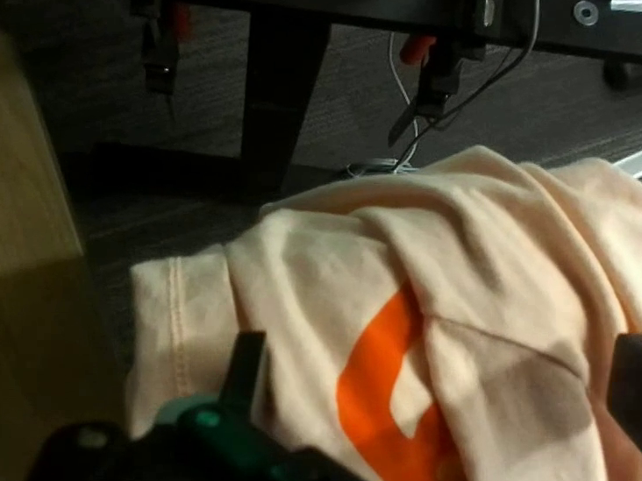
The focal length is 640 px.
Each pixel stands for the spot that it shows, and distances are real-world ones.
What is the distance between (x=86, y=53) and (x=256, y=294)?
1261 millimetres

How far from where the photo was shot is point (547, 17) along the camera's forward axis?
1.595 feet

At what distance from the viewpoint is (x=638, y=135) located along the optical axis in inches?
56.50

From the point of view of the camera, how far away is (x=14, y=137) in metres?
0.519

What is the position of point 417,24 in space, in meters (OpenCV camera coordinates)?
(0.070, -0.157, 0.475)

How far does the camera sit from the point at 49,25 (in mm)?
1286

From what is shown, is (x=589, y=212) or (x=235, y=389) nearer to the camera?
(x=235, y=389)

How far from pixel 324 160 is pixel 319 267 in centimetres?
113.4

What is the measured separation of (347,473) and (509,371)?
0.090m

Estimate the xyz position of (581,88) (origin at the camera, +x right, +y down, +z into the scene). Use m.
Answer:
(0.576, -0.334, 1.438)

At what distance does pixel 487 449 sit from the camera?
163mm

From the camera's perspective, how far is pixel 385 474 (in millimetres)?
159

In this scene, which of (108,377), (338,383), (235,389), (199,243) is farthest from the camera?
(199,243)

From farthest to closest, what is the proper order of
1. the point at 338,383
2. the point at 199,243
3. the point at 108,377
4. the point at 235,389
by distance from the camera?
1. the point at 199,243
2. the point at 108,377
3. the point at 338,383
4. the point at 235,389

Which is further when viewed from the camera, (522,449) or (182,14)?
(182,14)

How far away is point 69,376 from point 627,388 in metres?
0.438

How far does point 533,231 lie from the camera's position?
0.180 metres

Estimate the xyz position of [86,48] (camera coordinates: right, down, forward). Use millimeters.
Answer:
(-463, -378, 1287)

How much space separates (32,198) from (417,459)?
441 millimetres

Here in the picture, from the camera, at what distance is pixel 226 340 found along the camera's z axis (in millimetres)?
169

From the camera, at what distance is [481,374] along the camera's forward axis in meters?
0.168

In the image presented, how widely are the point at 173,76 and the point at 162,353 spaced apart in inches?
15.50

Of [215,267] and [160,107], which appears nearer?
[215,267]
